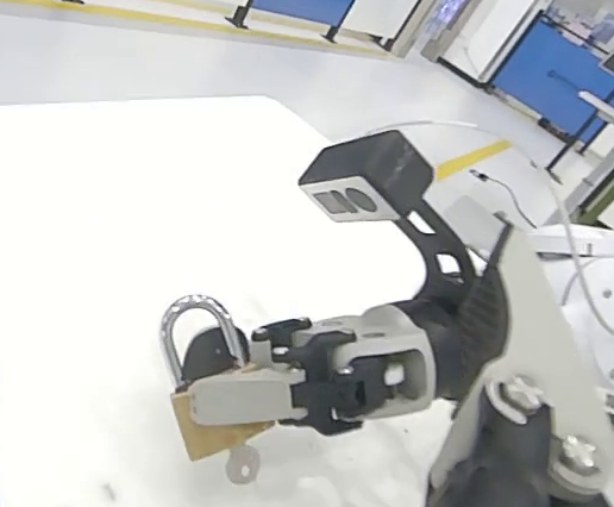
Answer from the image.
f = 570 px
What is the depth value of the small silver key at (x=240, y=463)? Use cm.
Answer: 32.1 cm.
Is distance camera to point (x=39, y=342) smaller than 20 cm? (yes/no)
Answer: No.
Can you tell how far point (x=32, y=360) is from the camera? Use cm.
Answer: 31.0 cm.
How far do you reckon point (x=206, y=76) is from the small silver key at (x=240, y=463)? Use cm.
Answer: 246.0 cm.
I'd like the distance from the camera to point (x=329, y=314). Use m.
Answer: 0.508 m.
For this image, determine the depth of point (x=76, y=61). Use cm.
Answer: 198.3 cm.
